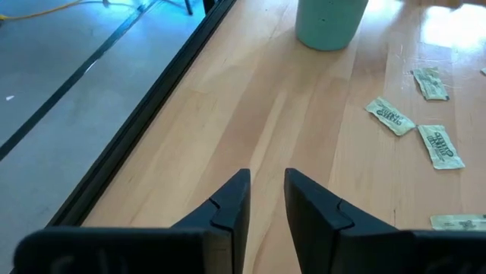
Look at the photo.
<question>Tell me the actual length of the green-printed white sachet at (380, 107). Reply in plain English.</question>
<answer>Maybe 5.9 cm.</answer>
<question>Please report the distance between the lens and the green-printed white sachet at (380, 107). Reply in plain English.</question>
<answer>Close to 33.7 cm.</answer>
